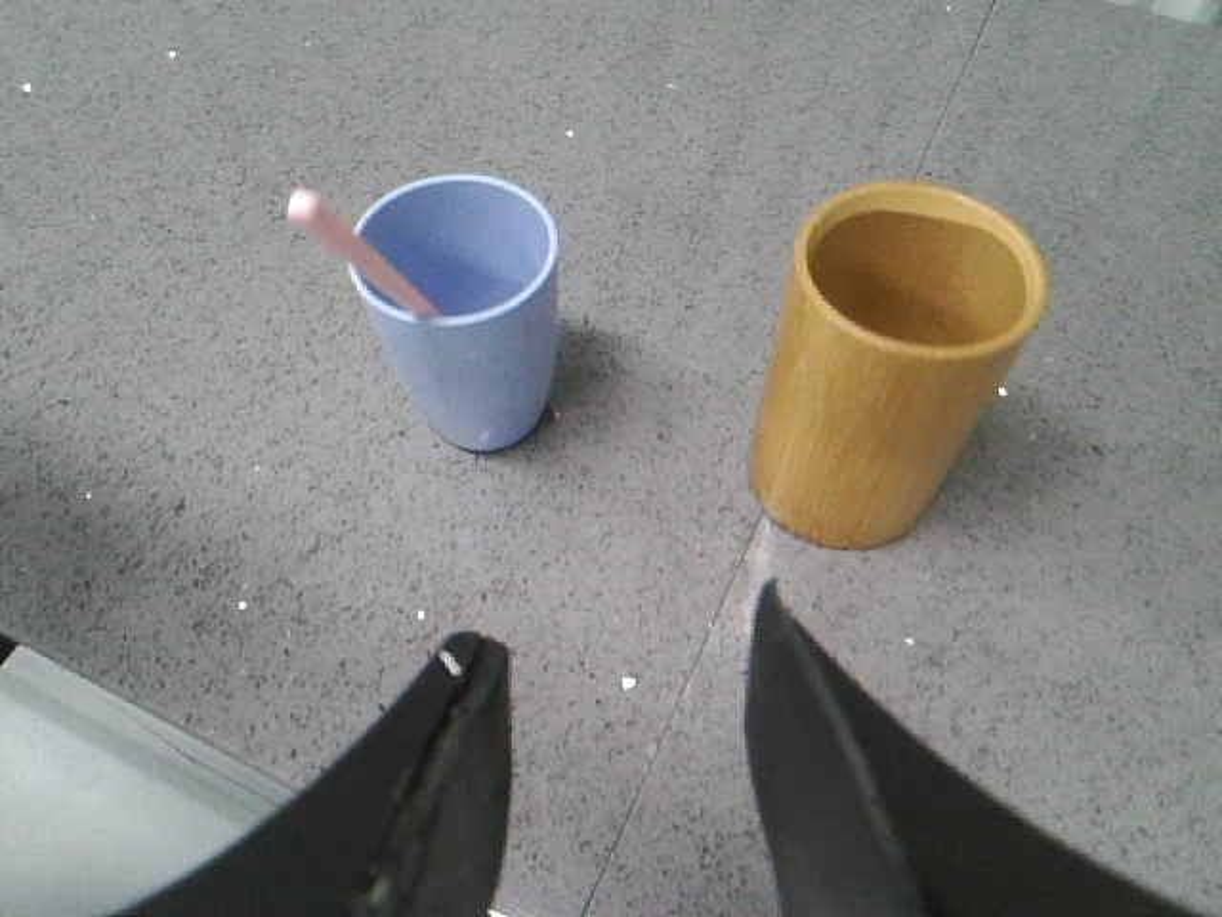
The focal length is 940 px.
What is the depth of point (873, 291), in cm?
36.9
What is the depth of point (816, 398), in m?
0.328
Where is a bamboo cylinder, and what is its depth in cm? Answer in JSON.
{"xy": [919, 285], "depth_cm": 36.1}
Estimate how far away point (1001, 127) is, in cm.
55.3
